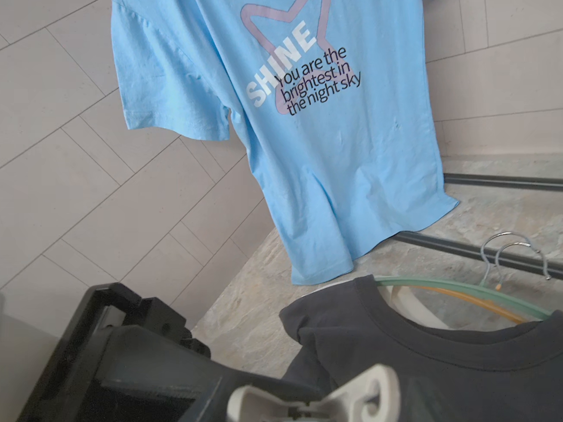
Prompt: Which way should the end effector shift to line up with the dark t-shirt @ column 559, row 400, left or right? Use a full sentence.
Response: In this image, the dark t-shirt sits on the gripper's right.

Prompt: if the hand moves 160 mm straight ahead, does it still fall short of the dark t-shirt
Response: no

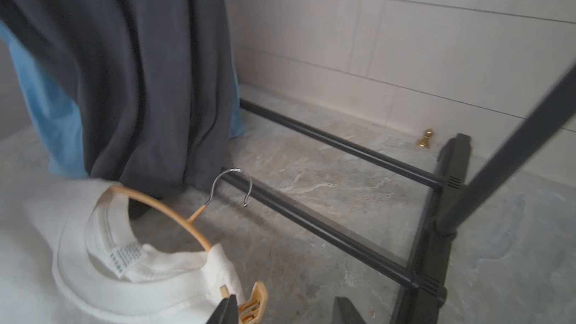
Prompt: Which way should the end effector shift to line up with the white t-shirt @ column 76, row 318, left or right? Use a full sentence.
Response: In this image, the white t-shirt @ column 76, row 318 sits on the gripper's left.

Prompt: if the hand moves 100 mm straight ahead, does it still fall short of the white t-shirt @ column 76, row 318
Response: no

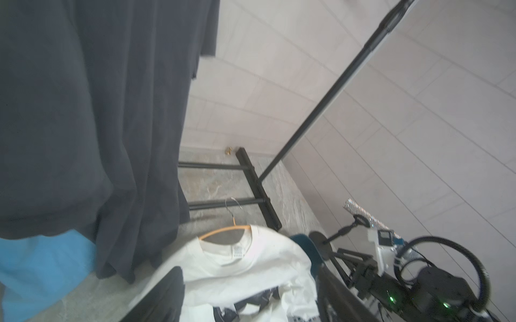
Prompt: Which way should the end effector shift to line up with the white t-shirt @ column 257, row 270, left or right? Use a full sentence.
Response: In this image, the white t-shirt sits on the gripper's right.

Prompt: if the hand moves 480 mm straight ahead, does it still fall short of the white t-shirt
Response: no

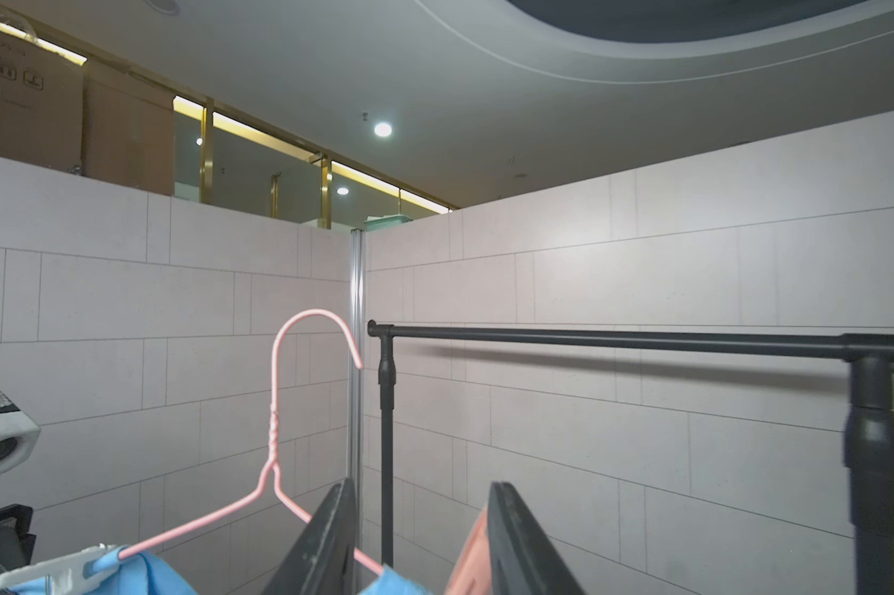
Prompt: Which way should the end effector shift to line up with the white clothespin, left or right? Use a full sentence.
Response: In this image, the white clothespin sits on the gripper's left.

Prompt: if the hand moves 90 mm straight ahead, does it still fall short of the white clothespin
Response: no

